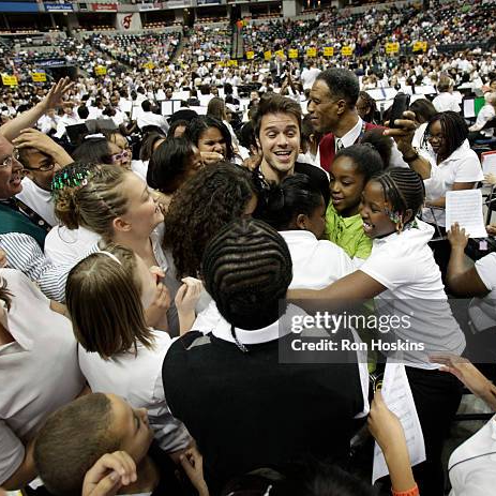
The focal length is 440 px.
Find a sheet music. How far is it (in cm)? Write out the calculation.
Position in the image: (405, 416)
Opposite edges: (386, 475), (400, 363)
Size in the image = √((400 - 386)² + (475 - 363)²) = 113 px
Actual size ≈ 24.9 cm
Depth = focal length × actual size / size in the image = 440 × 24.9 / 113 = 97.0 cm
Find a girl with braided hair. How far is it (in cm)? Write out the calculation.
Position in the image: (438, 167)
Opposite edges: (434, 116), (445, 272)
Size in the image = √((445 - 434)² + (272 - 116)²) = 156 px
Actual size ≈ 77.7 cm
Depth = focal length × actual size / size in the image = 440 × 77.7 / 156 = 219.2 cm
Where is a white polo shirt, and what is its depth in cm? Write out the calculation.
Position in the image: (414, 294)
Opposite edges: (392, 234), (437, 367)
Size in the image = √((437 - 392)² + (367 - 234)²) = 140 px
Actual size ≈ 37.0 cm
Depth = focal length × actual size / size in the image = 440 × 37.0 / 140 = 116.3 cm
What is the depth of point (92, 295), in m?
0.988
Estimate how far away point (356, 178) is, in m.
1.474
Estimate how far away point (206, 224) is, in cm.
119.0
